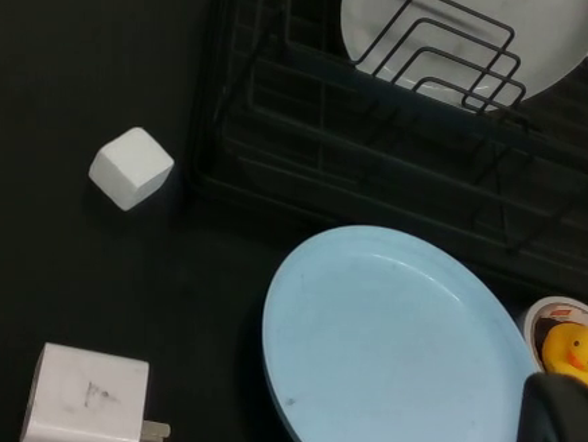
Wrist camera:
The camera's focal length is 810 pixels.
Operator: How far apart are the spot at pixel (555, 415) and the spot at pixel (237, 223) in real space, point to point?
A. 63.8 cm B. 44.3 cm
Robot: B
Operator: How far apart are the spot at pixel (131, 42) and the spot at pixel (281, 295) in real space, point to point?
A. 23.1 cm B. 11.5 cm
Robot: A
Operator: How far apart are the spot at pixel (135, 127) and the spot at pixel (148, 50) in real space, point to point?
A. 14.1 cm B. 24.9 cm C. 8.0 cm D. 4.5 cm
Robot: C
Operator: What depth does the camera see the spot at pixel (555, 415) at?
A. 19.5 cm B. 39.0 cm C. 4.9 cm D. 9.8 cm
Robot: D
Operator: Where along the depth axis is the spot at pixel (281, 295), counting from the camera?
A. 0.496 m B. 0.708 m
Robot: A
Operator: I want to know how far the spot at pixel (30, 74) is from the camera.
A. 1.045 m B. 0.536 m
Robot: B
